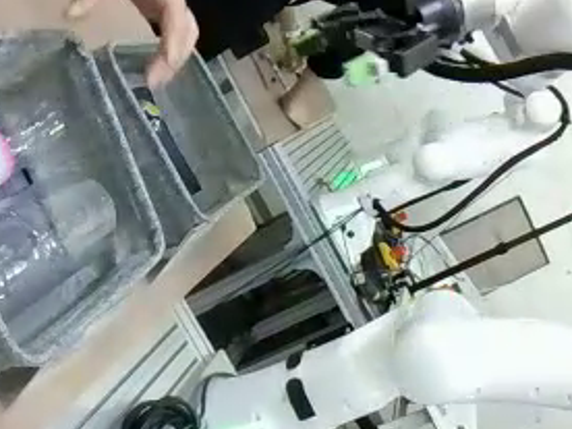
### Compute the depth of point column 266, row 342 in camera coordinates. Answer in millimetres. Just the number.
2568

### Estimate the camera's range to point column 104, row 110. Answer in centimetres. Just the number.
66

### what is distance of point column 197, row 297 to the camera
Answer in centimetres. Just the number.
218

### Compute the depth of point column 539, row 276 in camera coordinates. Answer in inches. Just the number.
135

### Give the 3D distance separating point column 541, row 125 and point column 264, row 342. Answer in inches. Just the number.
48

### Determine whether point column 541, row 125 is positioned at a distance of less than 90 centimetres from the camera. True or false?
False.

